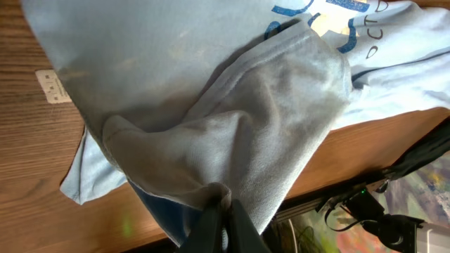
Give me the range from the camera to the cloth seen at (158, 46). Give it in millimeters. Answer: The camera is 160 mm from the cloth seen at (158, 46).
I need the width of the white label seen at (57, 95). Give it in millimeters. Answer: Somewhere near 13 mm.
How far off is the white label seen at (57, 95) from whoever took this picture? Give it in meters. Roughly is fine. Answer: The white label seen at (57, 95) sits about 0.16 m away.
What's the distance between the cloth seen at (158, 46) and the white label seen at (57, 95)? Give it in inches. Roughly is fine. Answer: Roughly 3 in in a straight line.
